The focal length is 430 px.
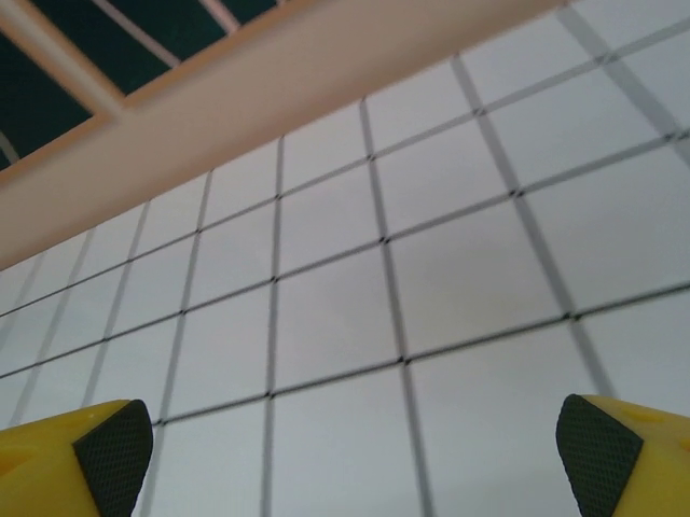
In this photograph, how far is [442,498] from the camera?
0.710 ft

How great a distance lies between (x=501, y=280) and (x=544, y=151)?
0.110 m

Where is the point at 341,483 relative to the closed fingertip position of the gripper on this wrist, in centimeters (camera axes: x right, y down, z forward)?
(-0.4, 9.2, 15.0)

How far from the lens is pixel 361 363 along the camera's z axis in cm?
28.0

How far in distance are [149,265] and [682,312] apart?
1.491 ft

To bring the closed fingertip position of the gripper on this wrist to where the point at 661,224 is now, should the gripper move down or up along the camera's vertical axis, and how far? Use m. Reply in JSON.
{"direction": "up", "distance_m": 0.057}

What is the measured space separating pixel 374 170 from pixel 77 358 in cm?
34.8

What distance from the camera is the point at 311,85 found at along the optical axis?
0.452 m

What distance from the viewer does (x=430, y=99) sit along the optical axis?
0.396 meters

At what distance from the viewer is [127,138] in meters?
0.486

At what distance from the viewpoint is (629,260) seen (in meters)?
0.239

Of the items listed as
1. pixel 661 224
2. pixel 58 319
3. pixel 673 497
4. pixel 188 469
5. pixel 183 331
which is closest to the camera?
pixel 673 497

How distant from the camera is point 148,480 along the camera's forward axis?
30.4cm

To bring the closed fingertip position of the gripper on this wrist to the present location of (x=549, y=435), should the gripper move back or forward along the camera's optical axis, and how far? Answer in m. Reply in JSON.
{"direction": "forward", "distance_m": 0.118}

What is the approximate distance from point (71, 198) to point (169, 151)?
0.161m

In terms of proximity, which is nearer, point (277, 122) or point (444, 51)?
point (444, 51)

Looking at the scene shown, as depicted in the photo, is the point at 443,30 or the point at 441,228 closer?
the point at 441,228

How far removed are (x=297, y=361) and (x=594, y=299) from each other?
19.3 centimetres

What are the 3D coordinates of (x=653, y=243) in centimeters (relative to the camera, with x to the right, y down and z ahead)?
(17.4, -1.1, 23.8)

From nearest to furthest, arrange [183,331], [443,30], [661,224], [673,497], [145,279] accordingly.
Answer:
[673,497] < [661,224] < [183,331] < [443,30] < [145,279]

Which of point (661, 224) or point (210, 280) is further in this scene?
point (210, 280)

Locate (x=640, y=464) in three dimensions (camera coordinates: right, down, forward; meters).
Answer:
(0.048, 0.033, 0.068)

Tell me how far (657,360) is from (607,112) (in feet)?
0.603

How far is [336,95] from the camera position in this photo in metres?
0.459

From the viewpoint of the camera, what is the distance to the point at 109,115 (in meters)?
0.463

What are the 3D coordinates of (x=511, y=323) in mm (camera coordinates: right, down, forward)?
(98, 36, 250)

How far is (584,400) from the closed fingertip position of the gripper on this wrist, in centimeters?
4.7
